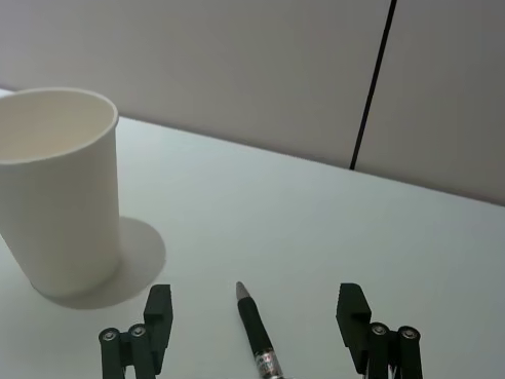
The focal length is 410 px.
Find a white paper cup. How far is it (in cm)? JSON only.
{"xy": [24, 175], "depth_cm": 19.3}
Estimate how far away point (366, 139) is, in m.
0.39
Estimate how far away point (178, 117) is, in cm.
45.8
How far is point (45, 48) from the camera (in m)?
0.47
